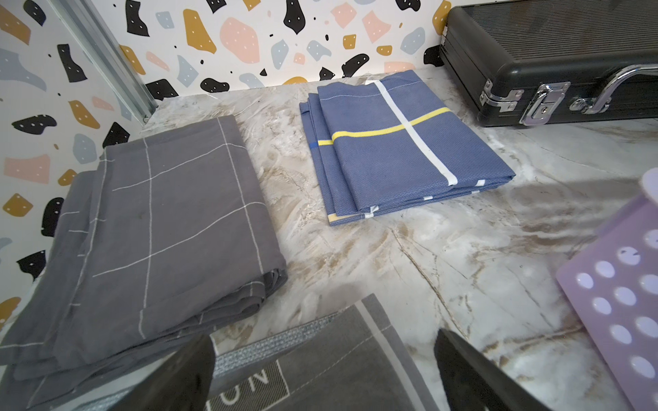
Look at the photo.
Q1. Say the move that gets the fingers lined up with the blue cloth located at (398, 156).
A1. right by 7.4 cm, up by 2.7 cm

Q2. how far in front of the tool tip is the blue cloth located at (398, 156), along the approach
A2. 17.1 cm

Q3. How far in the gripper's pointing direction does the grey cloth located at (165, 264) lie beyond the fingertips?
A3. 7.8 cm

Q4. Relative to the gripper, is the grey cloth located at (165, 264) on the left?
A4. yes

